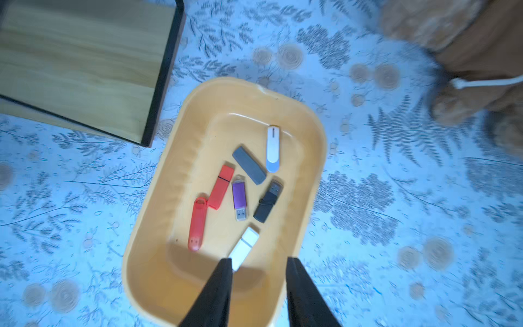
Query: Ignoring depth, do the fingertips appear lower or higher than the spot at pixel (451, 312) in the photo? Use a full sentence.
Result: The fingertips are higher in the photo.
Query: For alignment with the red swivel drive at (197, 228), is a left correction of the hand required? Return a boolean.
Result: true
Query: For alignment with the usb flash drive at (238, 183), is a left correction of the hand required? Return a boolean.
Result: true
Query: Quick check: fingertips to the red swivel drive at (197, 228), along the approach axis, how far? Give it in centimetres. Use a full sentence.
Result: The red swivel drive at (197, 228) lies ahead of the gripper tips, along the gripper axis, by 11.6 cm.
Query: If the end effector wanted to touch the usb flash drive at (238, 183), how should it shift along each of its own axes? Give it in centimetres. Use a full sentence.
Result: The hand-frame displacement from the fingertips to the usb flash drive at (238, 183) is 2.9 cm to the left, 4.5 cm down and 14.7 cm forward.
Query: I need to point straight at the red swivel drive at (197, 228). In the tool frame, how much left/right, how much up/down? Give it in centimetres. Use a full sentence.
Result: The alignment correction needed for the red swivel drive at (197, 228) in the end effector's frame is 8.3 cm to the left and 9.1 cm down.
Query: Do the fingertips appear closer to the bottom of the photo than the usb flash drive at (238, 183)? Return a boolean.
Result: True.
